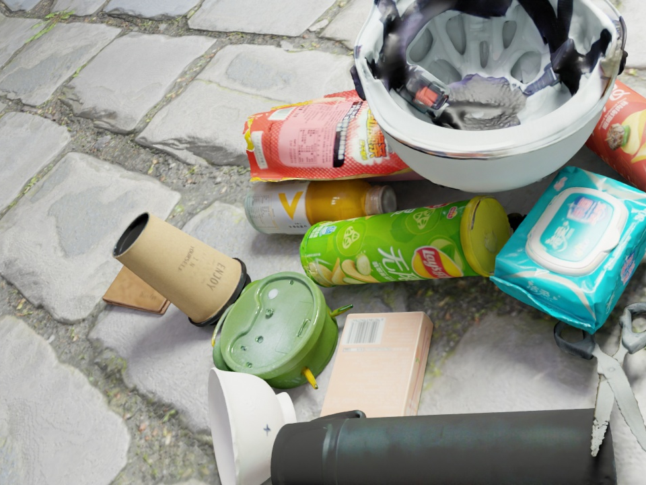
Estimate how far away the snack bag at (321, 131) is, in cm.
68.2
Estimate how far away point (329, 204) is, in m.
0.680
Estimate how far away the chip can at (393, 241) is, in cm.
59.8
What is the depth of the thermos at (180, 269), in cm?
70.0
